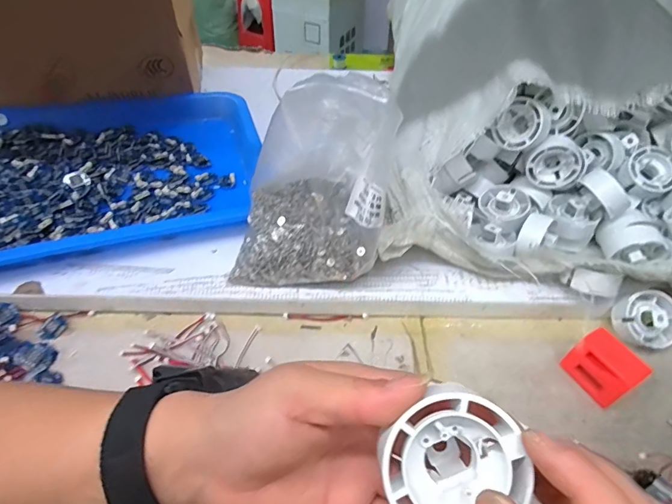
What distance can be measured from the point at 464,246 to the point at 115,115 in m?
0.572

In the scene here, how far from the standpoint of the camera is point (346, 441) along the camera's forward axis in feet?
0.614

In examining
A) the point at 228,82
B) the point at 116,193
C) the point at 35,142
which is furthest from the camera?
the point at 228,82

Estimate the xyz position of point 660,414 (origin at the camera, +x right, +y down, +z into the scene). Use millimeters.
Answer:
(293, 147, 375)

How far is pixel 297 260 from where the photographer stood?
411 millimetres

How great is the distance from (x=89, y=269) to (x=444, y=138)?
41.9cm

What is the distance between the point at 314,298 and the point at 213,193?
0.222 meters

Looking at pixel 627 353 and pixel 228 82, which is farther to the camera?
pixel 228 82

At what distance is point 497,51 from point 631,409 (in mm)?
379

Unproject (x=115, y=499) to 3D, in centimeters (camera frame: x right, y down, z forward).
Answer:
(-9.8, 11.0, 18.5)

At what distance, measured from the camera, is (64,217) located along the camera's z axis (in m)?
0.497

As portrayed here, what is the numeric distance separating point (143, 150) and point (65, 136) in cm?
12.1

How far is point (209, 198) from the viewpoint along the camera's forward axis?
545 millimetres

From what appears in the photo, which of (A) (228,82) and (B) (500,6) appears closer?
(B) (500,6)

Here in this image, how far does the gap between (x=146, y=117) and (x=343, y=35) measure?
91.26 inches

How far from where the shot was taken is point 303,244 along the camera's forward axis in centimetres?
40.6

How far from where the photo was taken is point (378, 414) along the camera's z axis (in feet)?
0.509

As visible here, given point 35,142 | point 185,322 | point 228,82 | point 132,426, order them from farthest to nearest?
point 228,82
point 35,142
point 185,322
point 132,426

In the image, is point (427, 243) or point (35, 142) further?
point (35, 142)

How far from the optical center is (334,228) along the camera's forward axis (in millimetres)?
413

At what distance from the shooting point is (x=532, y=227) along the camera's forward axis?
0.441 m

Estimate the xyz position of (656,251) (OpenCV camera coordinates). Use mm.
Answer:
(335, 0, 434)

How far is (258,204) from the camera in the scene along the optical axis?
1.447 ft
